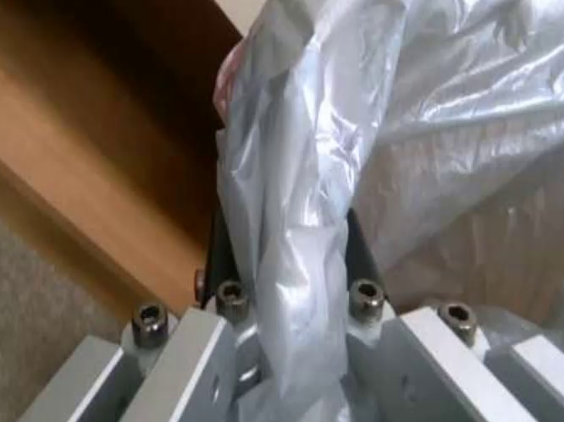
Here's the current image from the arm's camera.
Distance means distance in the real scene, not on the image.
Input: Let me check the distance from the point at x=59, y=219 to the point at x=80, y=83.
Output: 14.1 centimeters
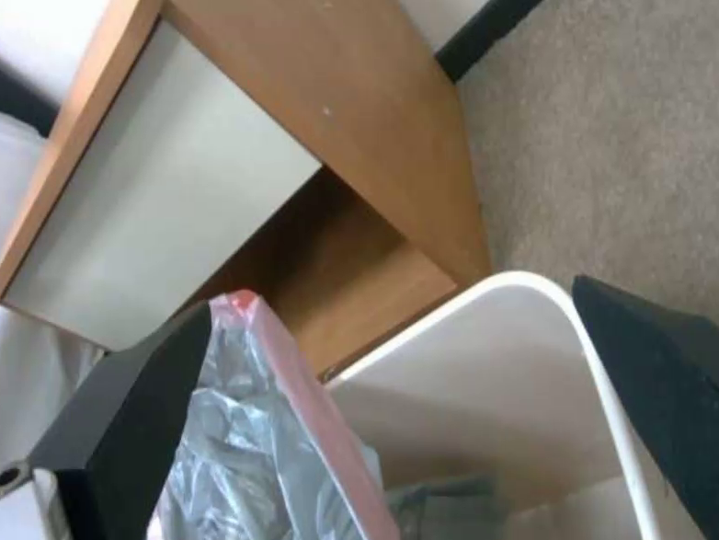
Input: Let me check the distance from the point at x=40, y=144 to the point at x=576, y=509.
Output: 80.6 centimeters
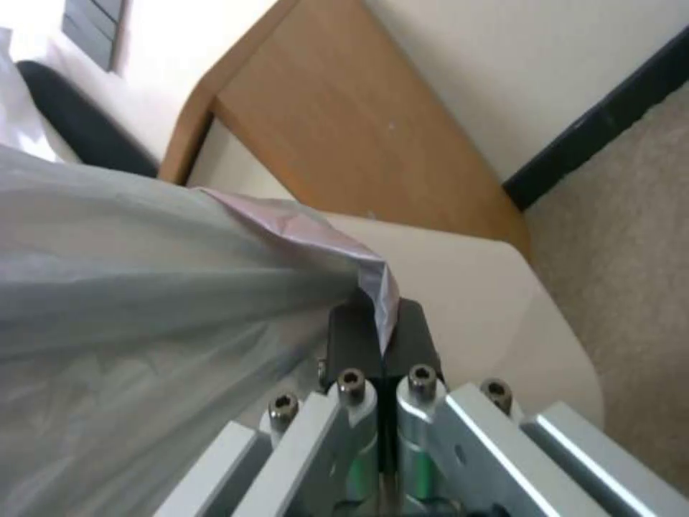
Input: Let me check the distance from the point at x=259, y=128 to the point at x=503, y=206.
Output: 44.1 centimeters
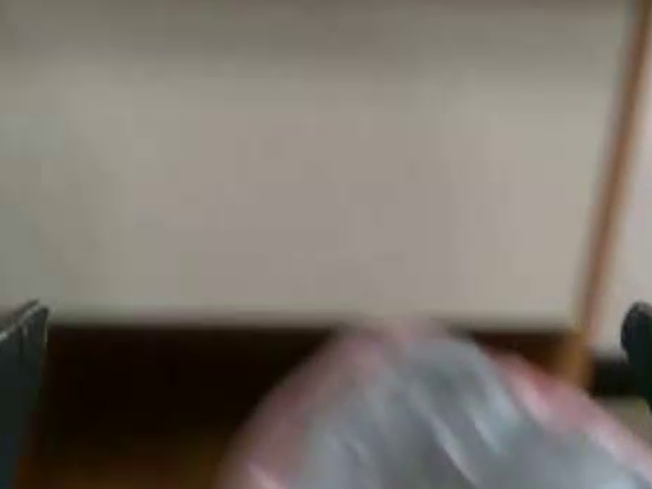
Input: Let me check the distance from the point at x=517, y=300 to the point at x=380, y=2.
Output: 14.3 centimeters
